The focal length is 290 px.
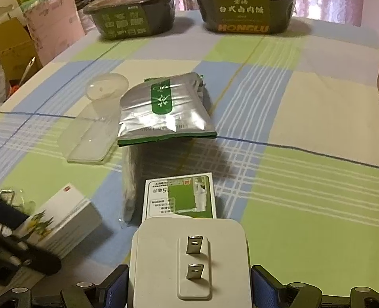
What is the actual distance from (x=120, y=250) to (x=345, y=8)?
1.490 meters

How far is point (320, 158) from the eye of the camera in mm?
277

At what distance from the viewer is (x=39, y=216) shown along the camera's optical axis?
217 mm

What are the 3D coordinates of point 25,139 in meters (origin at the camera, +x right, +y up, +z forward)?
(-0.237, 0.029, 0.382)

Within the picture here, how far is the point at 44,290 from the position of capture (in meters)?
0.206

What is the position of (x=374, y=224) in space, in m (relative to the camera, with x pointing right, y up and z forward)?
(0.158, -0.054, 0.212)

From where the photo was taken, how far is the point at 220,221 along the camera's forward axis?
132mm

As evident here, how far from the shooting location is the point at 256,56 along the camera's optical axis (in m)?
0.452

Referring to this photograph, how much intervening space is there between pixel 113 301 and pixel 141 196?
176 millimetres

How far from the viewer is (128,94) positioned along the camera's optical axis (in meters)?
0.287

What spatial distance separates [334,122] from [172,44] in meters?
0.339

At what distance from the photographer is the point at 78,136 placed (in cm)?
35.9

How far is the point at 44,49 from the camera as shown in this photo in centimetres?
112.4

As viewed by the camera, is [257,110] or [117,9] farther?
[117,9]

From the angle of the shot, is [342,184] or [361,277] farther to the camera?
[342,184]

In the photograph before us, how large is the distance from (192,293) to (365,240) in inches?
6.75

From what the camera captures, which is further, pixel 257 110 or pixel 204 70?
pixel 204 70

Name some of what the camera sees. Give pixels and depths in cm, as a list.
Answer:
- white plug adapter [190, 275]: 11.0 cm
